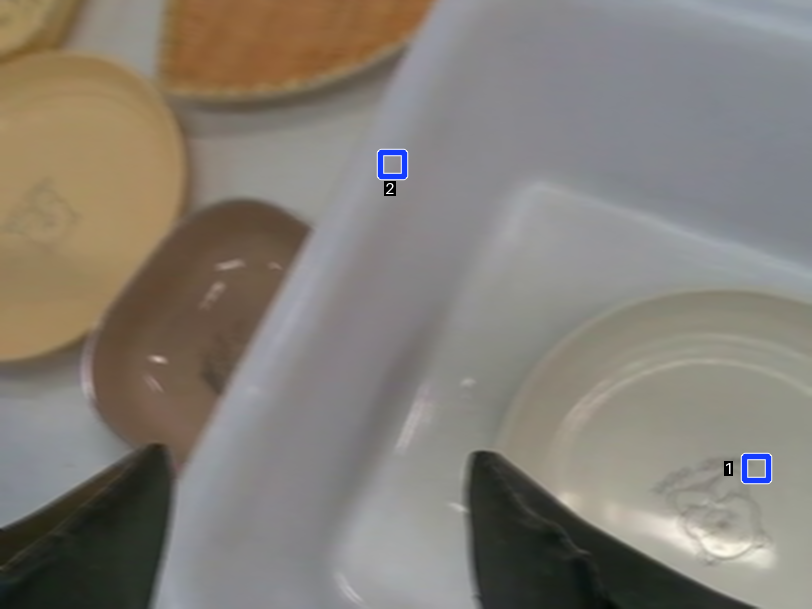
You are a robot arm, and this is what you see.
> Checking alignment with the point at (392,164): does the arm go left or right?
right
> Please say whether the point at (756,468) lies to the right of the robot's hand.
yes
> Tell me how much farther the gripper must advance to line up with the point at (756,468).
0.114 m
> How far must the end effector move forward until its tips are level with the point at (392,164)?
0.177 m
